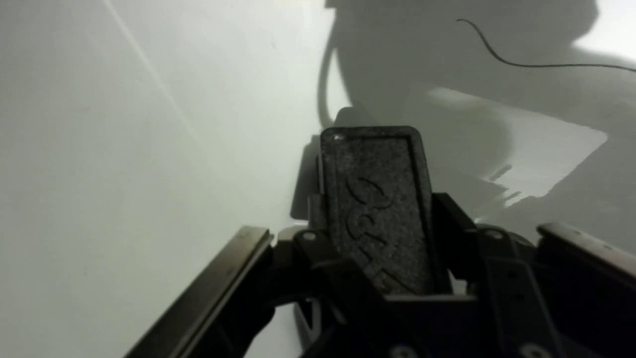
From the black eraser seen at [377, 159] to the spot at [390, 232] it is 3.4 cm.
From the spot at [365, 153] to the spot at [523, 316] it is 9.5 cm.
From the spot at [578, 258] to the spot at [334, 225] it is 8.0 cm.
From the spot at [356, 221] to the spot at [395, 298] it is 5.1 cm.
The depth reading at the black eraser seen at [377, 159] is 16.1 cm.
